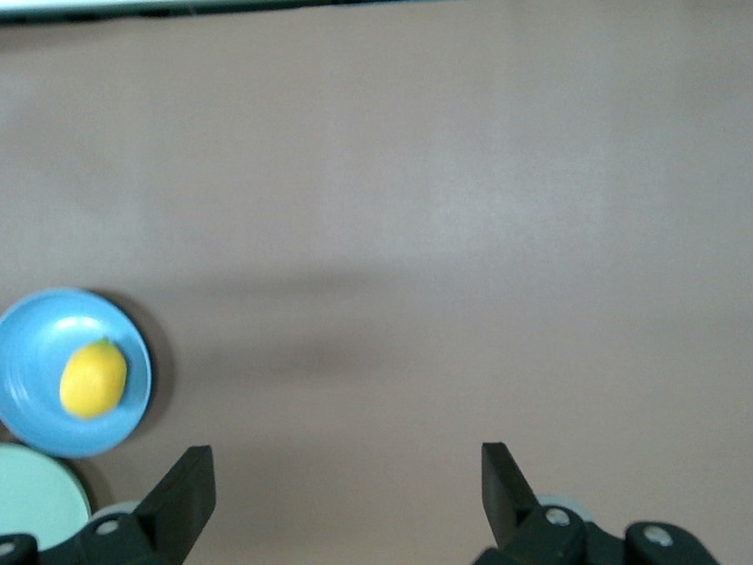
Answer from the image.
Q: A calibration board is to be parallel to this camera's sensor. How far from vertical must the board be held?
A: 84 deg
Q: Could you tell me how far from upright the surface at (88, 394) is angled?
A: 72 deg
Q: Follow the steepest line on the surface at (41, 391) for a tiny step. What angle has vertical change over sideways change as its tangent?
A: 9 deg
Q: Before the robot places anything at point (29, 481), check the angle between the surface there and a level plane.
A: 2 deg
